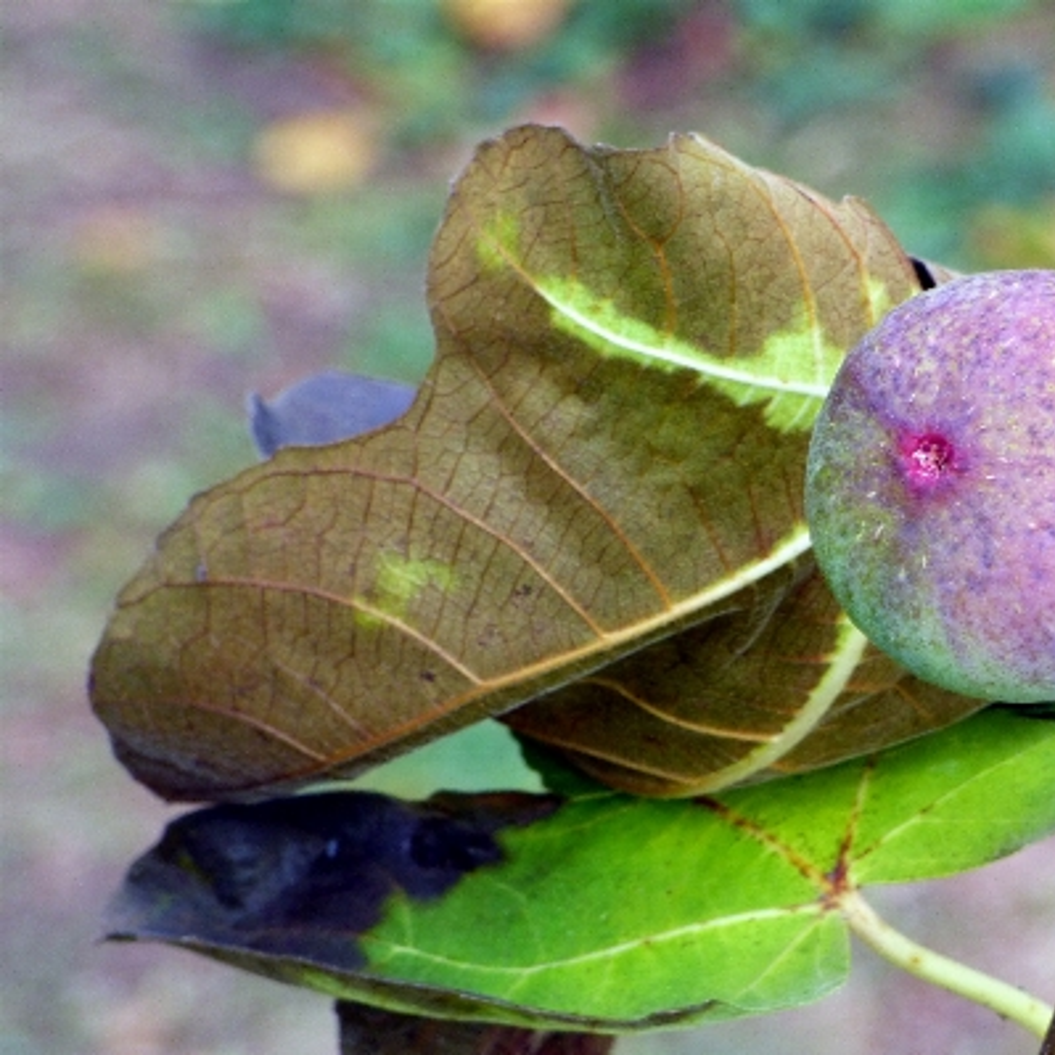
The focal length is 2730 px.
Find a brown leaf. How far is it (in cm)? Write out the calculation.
Pixel: (530, 485)
Edges: (133, 770), (879, 223)
Size in the image = sqrt((879 - 133)**2 + (770 - 223)**2) = 925 px
Physical size ~ 9.3 cm
Depth = focal length * physical size / size in the image = 2730 * 9.3 / 925 = 27.4 cm
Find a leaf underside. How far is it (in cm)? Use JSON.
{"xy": [601, 879], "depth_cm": 29.7}
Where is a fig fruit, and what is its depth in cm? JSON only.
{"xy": [1027, 487], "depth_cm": 22.1}
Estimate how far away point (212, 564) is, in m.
0.283
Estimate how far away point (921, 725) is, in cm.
28.6
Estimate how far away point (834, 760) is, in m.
0.294
